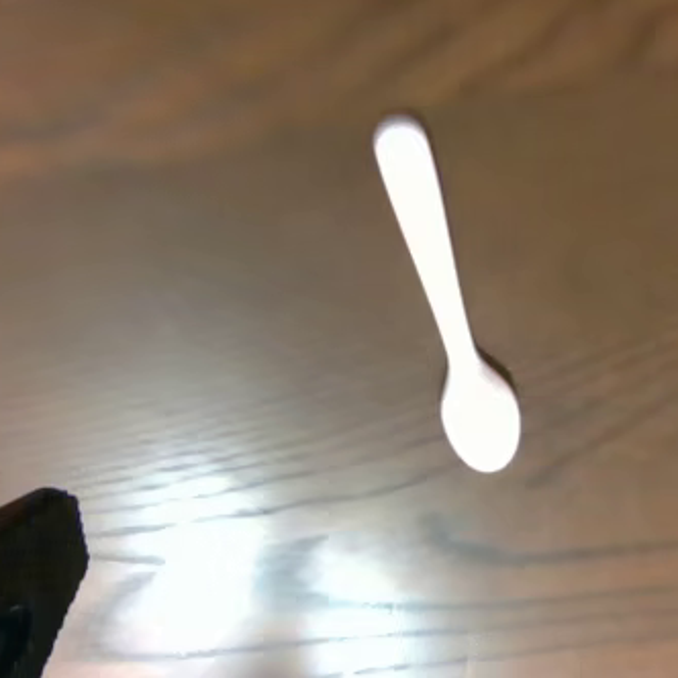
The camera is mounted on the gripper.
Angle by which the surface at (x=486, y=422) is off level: 0°
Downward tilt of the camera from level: 76°
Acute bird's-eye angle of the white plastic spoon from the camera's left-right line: 69°
